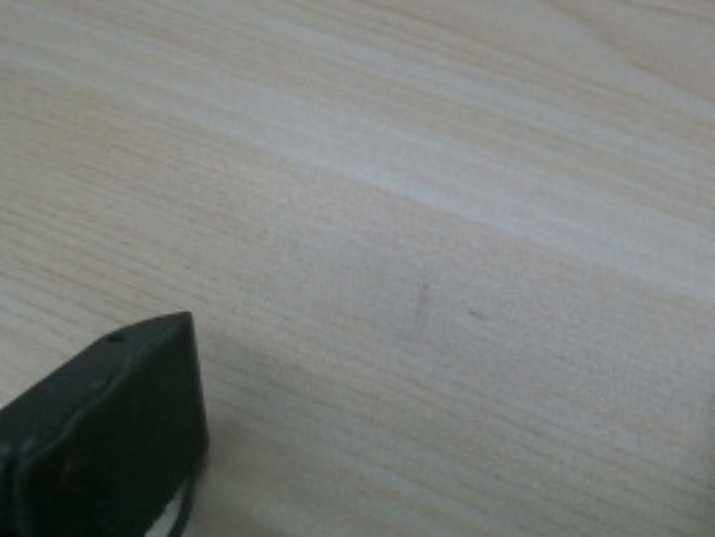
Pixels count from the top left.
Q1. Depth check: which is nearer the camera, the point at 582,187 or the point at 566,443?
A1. It's the point at 566,443.

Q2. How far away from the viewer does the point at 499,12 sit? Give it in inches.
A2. The camera is 5.6 inches from the point at 499,12.

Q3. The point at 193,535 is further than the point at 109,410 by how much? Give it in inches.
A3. Around 1.1 inches, I think.

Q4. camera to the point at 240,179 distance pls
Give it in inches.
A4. Its depth is about 4.9 inches.

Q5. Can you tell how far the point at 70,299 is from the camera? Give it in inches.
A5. Estimated at 4.6 inches.

